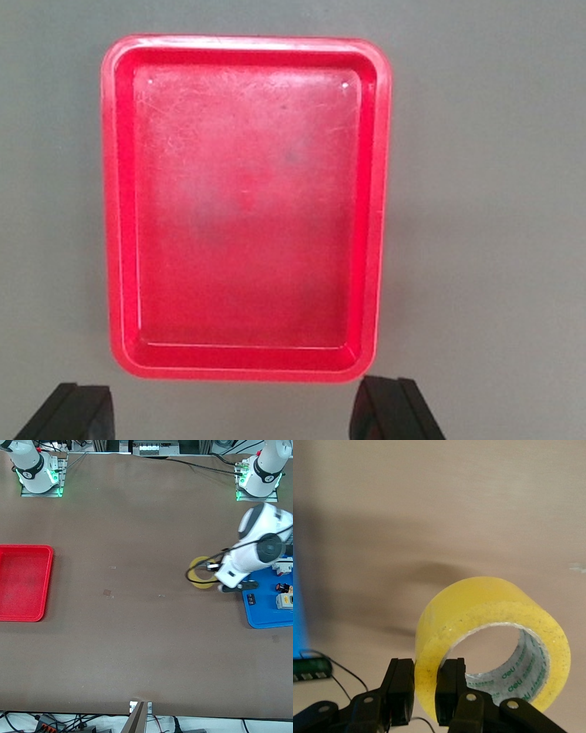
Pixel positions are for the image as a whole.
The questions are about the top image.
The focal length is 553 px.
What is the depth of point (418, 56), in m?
0.524
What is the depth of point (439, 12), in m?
0.516
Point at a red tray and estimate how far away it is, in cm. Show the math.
Pixel: (245, 207)
Endpoints: (239, 379), (247, 37)
Span in the image = √((247 − 239)² + (379 − 37)²) = 342 px
Physical span ≈ 33.2 cm
Distance from the camera = focal length × physical span / span in the image = 553 × 33.2 / 342 = 53.7 cm
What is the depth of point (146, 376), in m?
0.557
